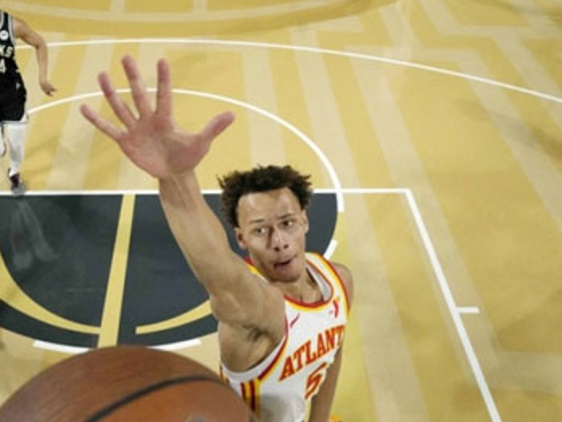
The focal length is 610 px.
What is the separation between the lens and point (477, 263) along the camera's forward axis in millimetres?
4780

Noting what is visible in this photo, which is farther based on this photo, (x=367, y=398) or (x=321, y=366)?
(x=367, y=398)

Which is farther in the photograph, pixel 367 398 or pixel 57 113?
pixel 57 113

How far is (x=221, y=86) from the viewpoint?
6551 mm

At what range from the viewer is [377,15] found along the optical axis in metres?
8.21

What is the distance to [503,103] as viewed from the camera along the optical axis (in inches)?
262

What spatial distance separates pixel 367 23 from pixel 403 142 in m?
2.70

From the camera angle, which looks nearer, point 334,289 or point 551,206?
point 334,289

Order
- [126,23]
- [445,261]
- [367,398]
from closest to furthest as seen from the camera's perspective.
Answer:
[367,398] < [445,261] < [126,23]

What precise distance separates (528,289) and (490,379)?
3.12ft

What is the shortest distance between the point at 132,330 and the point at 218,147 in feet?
7.42

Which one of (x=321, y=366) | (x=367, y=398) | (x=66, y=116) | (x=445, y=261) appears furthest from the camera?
(x=66, y=116)

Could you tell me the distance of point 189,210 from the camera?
63.4 inches

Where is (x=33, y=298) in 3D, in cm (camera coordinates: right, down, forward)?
(-173, 61, 408)

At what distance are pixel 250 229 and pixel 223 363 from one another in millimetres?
495

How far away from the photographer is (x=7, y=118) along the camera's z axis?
4.67 m

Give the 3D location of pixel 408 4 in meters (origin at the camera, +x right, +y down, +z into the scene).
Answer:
(1.67, -2.76, 8.53)

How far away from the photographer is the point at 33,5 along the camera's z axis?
794 centimetres

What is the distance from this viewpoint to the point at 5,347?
3.74m

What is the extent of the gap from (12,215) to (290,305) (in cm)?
333

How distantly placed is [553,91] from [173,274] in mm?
4810

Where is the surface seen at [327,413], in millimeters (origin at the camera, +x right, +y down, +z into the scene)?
(201, 894, 2689)

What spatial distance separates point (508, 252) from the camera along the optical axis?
193 inches
